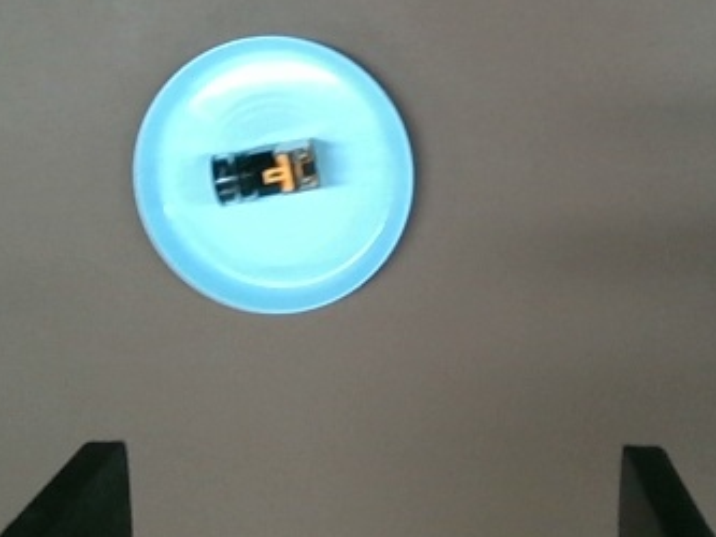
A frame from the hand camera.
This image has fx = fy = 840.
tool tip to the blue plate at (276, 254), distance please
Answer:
41.4cm.
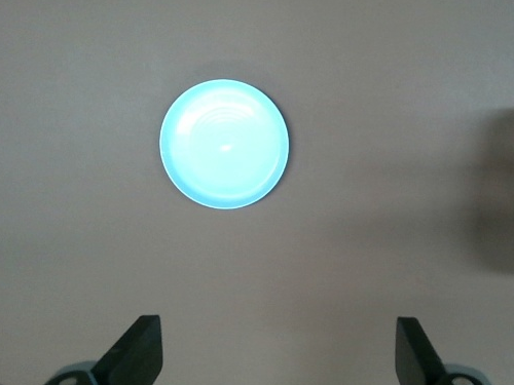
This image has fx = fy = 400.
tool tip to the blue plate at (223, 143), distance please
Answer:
44.5cm.
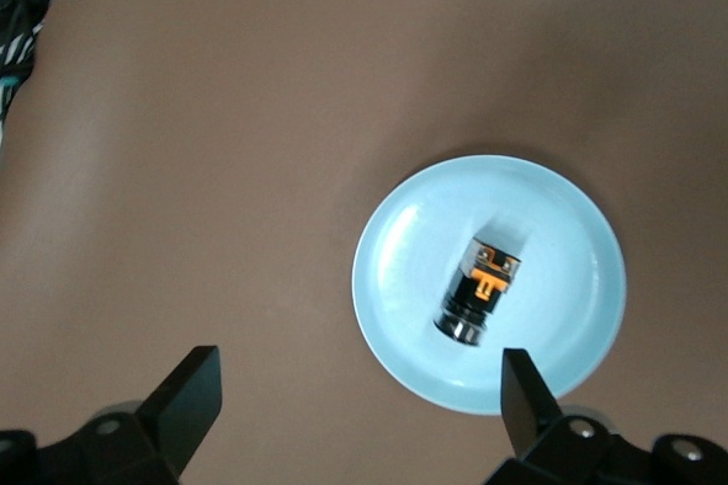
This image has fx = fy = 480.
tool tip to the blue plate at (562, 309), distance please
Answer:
21.5cm.
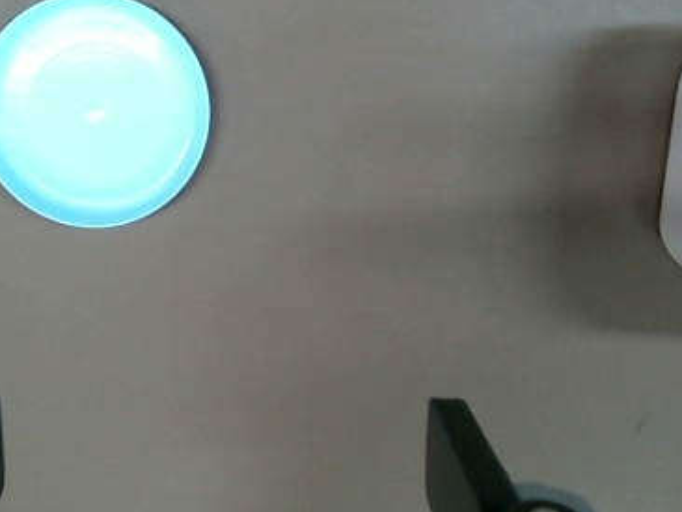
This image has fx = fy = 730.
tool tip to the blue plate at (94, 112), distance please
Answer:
43.9cm.
